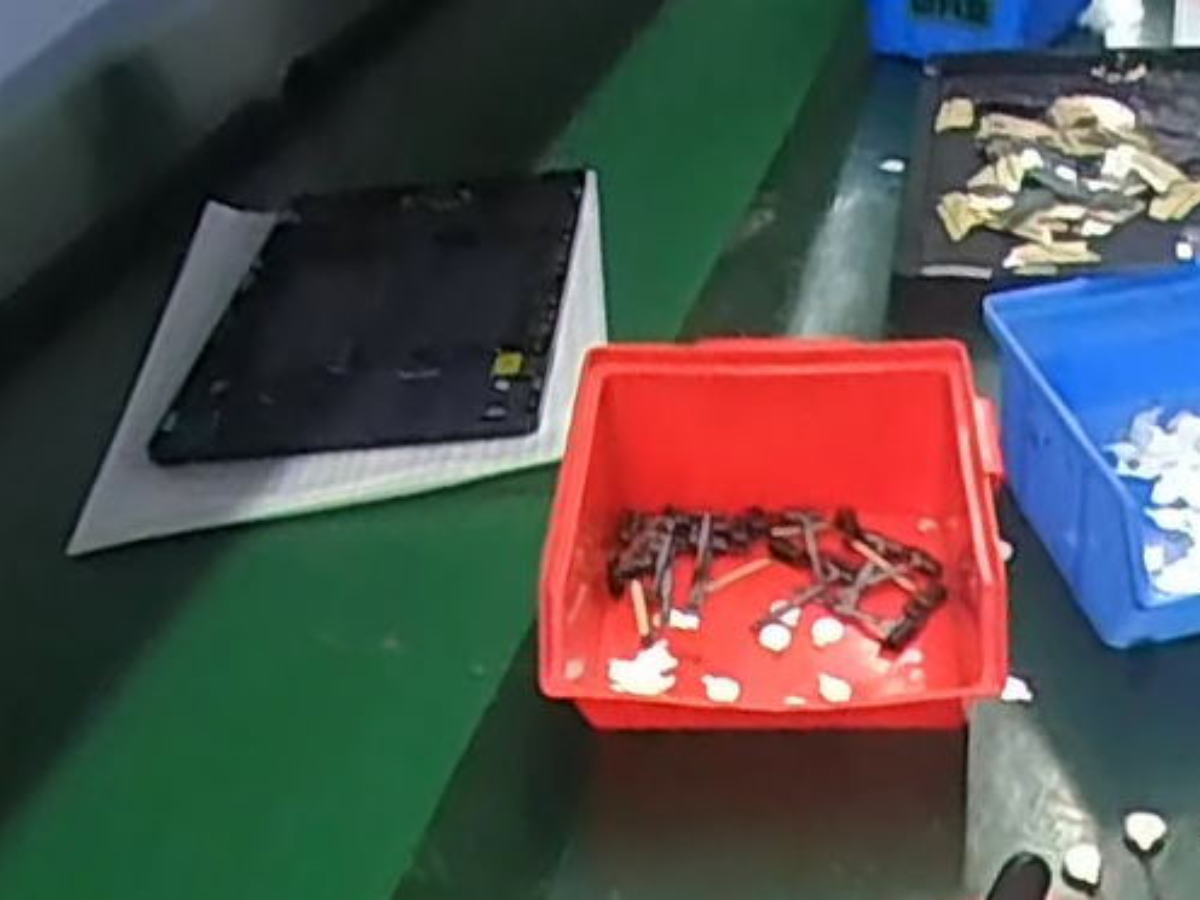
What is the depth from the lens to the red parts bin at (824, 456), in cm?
45.0
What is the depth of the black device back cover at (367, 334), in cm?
68.5
